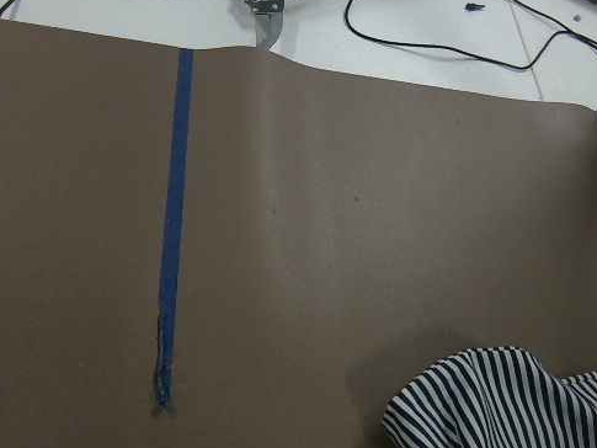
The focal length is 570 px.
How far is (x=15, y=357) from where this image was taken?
0.297m

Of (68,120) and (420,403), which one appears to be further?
(68,120)

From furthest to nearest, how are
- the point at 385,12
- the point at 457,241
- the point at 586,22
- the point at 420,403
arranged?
the point at 586,22 → the point at 385,12 → the point at 457,241 → the point at 420,403

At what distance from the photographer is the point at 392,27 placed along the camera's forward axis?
65.4 cm

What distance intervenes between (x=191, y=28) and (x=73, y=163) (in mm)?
274

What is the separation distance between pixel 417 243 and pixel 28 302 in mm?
239

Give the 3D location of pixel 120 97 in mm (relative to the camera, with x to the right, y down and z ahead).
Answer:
(-119, -85, 386)

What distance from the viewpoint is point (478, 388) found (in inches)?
13.06

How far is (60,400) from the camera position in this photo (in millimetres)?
293

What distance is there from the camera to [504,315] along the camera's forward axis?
0.379 metres

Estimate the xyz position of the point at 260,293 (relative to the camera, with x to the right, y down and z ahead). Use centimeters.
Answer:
(-2.3, 4.1, 34.4)

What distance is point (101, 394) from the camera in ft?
0.980

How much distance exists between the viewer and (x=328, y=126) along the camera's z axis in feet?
1.373

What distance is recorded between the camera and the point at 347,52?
618mm

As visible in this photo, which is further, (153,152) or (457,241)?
(457,241)

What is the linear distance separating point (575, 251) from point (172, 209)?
0.292 metres

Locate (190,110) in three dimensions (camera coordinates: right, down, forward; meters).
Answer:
(-0.074, -0.078, 0.395)

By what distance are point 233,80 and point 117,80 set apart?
0.079m

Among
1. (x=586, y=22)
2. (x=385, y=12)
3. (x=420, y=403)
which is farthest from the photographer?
(x=586, y=22)

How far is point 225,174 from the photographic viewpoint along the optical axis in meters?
0.378

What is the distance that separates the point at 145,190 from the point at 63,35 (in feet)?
0.445

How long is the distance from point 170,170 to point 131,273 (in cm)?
7.4

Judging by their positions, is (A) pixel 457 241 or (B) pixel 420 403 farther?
(A) pixel 457 241
